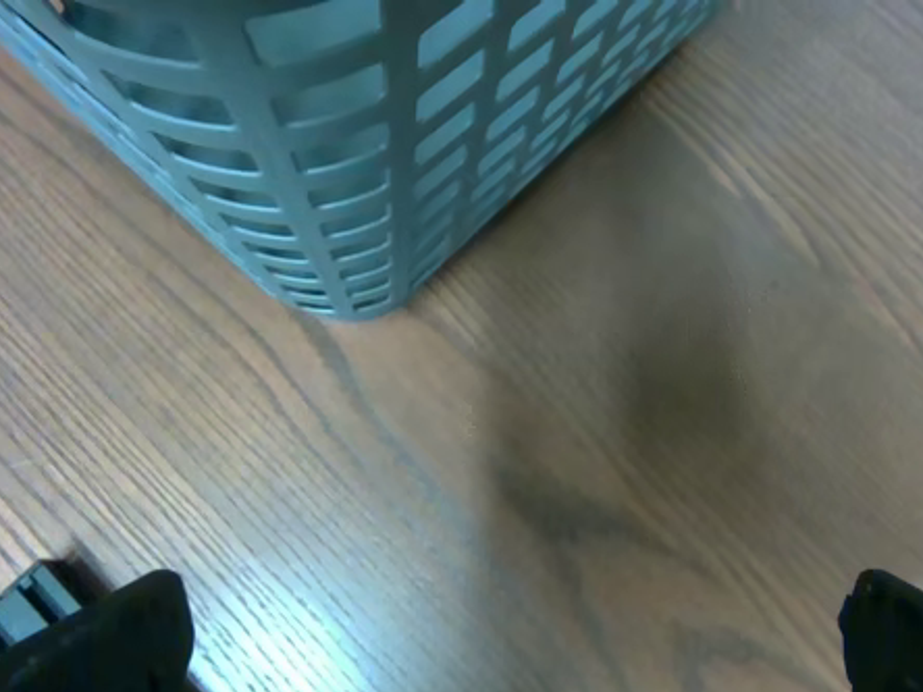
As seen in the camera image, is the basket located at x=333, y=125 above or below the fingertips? In the camera image, the basket located at x=333, y=125 is above the fingertips.
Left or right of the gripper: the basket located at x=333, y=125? Looks like left.
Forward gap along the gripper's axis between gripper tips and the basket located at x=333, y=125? About 10.7 cm.
